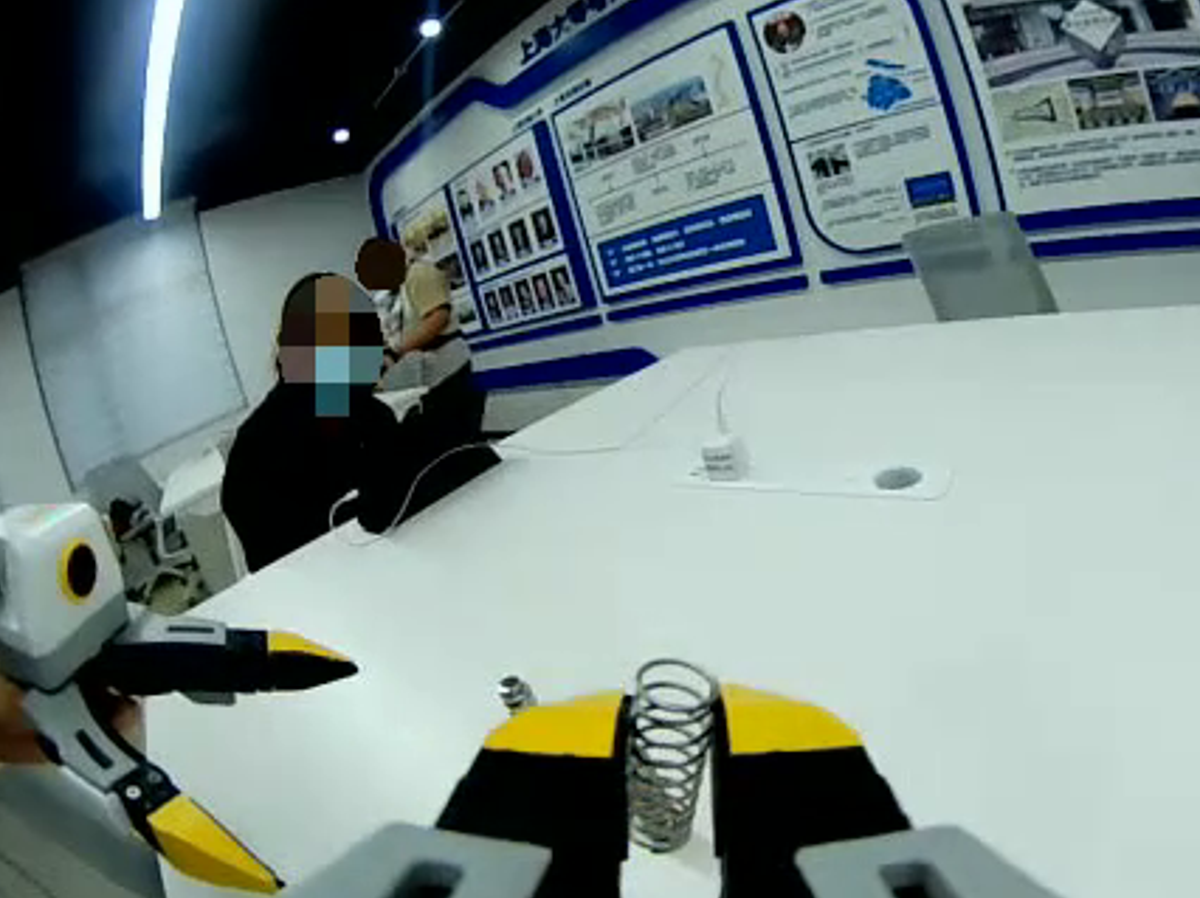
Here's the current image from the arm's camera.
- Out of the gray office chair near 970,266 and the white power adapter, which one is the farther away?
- The gray office chair.
